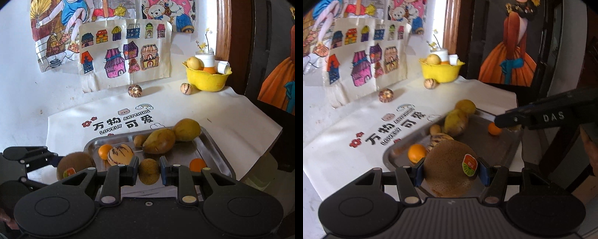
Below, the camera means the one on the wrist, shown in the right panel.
Input: Which is closer: pixel (494, 104), pixel (493, 130)?
Output: pixel (493, 130)
Input: Of the two, the brown stickered kiwi at (448, 165) and pixel (515, 92), which one is farther back?
Output: pixel (515, 92)
Input: Estimate the camera's range to pixel (471, 92). I need it in meters. Leave out the unit.
Output: 0.556
Input: What's the distance from my viewpoint to pixel (421, 138), in meters? Leave out the unit.
Output: 0.297
Input: Let me know whether pixel (530, 136) is farther from the camera than 0.64 m. Write 1 for yes and 0 for no.
Output: 1
Input: Please report the distance between the lens and pixel (522, 30). I need it in meters. Leave out the unit.
Output: 0.775
Input: Pixel (522, 30) to the brown stickered kiwi at (448, 165), how far, in meters? Leave out the unit.
Output: 1.194
